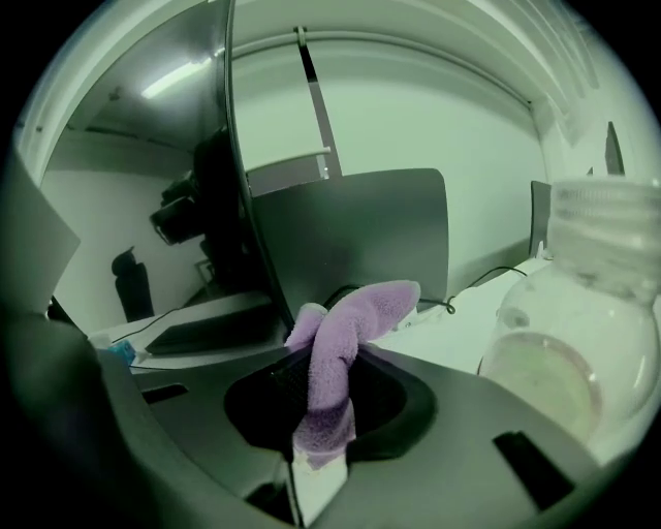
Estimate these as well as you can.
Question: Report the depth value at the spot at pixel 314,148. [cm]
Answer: Estimated at 42.5 centimeters.

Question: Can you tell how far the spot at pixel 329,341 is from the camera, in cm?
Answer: 8.8 centimeters from the camera.

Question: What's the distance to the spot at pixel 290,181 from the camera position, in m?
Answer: Close to 0.444 meters.

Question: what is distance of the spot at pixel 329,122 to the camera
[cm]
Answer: It's 40.4 centimeters away.

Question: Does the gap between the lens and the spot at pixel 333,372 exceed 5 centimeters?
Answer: Yes

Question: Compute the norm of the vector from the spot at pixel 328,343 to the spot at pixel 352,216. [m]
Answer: Roughly 0.148 meters in a straight line.

